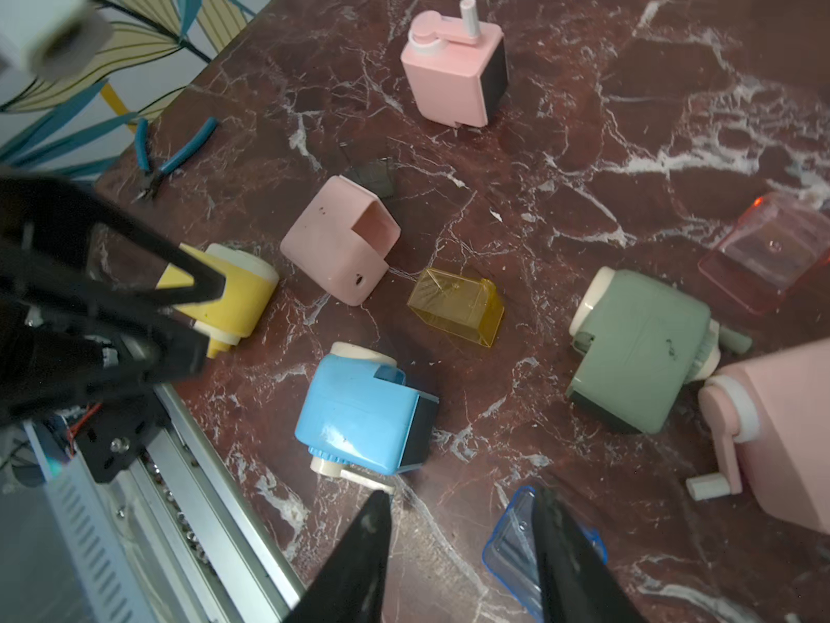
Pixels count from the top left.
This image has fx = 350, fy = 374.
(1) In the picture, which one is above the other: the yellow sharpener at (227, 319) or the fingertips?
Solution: the yellow sharpener at (227, 319)
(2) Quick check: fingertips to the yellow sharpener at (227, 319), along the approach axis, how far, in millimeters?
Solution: about 192 mm
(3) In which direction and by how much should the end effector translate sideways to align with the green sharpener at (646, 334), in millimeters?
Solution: 103 mm right
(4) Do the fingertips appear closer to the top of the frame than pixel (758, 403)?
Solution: no
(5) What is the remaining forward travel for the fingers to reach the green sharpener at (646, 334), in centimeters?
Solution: about 10.8 cm
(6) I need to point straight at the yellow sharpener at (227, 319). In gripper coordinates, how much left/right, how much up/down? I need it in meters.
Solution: 0.195 m left, then 0.051 m down
